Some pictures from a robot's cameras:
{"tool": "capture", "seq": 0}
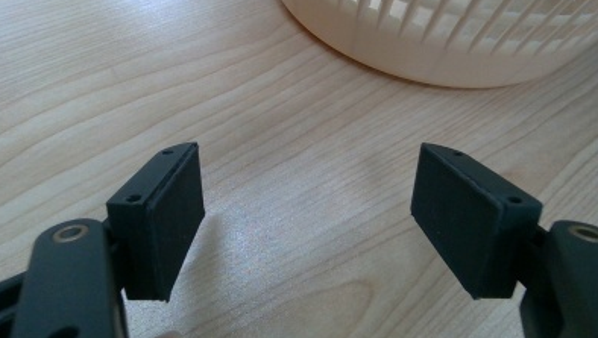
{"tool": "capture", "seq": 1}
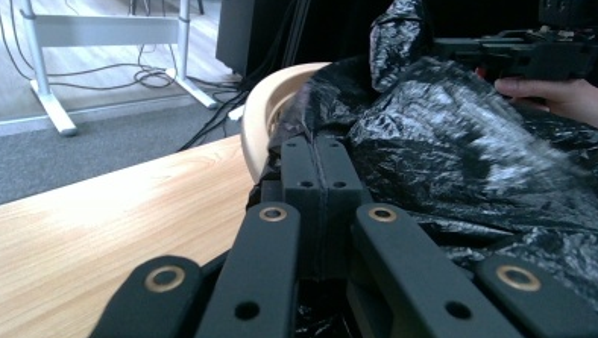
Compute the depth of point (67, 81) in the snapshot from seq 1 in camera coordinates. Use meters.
roughly 1.760 m
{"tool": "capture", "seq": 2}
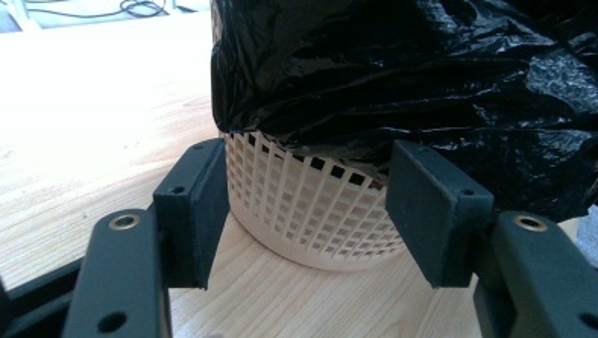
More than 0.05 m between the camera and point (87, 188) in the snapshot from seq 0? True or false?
true
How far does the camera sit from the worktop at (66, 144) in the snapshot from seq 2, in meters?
roughly 0.274 m
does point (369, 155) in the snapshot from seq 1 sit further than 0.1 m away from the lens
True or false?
true
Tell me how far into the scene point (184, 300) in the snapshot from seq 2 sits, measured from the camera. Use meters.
roughly 0.209 m
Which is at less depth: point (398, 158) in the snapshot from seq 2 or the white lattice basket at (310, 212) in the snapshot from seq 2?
point (398, 158) in the snapshot from seq 2
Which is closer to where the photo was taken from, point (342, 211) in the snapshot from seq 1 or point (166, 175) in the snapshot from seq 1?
point (342, 211) in the snapshot from seq 1
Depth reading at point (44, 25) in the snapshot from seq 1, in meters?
roughly 1.427 m
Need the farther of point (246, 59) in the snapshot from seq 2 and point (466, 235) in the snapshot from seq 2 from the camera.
point (246, 59) in the snapshot from seq 2
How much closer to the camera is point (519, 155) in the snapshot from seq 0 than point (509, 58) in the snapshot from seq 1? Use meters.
0.138 m
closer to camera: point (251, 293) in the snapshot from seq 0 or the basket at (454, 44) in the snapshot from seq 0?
point (251, 293) in the snapshot from seq 0
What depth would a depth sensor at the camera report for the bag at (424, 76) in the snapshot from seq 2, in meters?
roughly 0.102 m
